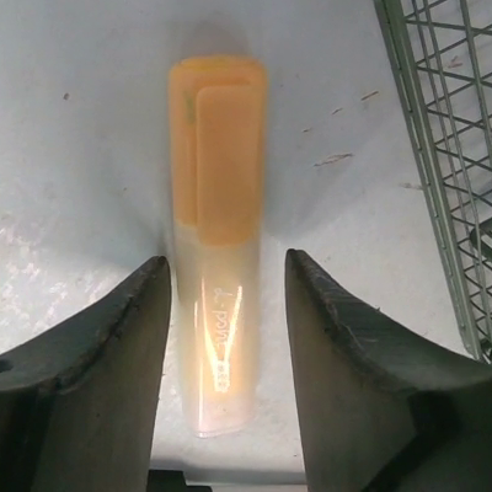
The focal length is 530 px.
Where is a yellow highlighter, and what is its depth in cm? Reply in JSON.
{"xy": [217, 83], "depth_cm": 12.0}
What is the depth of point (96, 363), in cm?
7.3
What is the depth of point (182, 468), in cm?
18.9
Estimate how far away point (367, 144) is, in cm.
15.1
